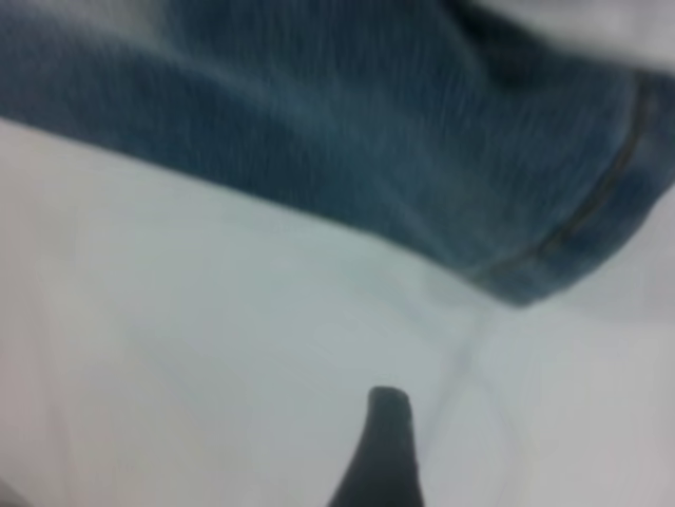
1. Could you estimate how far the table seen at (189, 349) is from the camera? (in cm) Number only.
24.6
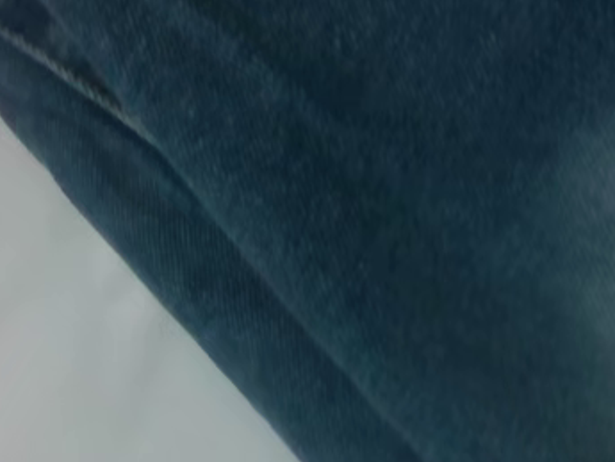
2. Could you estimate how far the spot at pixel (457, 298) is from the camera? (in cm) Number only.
19.6
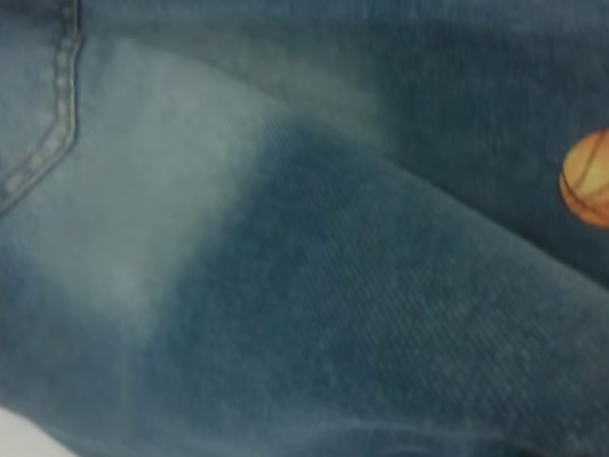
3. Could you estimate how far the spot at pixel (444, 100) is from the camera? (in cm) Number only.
24.8
